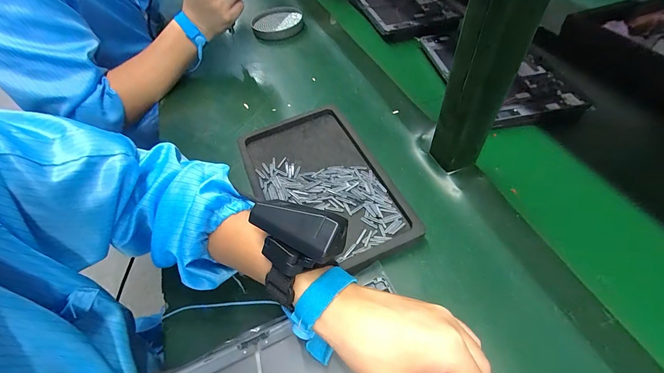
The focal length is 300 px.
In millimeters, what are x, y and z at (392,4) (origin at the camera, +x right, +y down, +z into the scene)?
(135, -406, 668)

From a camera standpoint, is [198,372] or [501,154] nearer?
[198,372]

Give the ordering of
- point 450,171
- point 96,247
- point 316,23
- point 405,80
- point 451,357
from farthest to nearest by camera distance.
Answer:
point 316,23, point 405,80, point 450,171, point 96,247, point 451,357

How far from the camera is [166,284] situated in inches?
12.44

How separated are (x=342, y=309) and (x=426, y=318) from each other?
57 mm

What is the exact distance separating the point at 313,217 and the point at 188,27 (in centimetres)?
49.7

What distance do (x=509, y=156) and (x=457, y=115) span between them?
0.13 metres

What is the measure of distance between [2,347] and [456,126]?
0.40 metres

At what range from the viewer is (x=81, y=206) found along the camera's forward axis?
21.7 centimetres

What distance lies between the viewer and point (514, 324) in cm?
26.8

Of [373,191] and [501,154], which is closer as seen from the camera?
[373,191]

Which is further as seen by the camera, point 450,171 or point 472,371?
point 450,171

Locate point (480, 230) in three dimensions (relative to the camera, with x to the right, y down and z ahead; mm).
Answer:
(163, 49, 329)

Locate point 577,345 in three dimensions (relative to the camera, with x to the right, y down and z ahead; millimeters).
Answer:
(209, 135, 255)

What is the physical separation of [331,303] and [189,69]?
0.54 metres

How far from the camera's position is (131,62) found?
1.797ft

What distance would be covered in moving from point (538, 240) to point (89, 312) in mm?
422

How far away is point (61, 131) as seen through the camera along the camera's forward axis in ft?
0.77

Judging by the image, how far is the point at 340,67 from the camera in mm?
554

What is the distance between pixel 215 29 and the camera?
0.54m

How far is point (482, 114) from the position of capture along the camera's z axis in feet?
0.99

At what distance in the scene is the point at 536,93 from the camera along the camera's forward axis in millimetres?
453

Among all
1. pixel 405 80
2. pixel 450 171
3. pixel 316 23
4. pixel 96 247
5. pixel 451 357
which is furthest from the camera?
pixel 316 23
